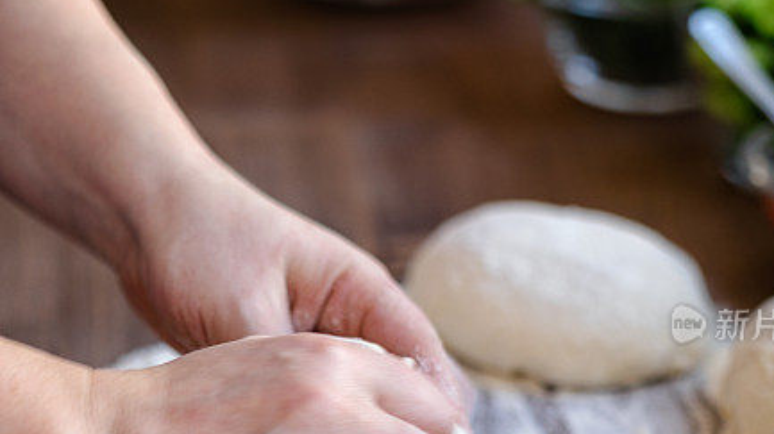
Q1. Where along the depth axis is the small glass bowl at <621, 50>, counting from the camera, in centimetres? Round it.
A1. 107 cm

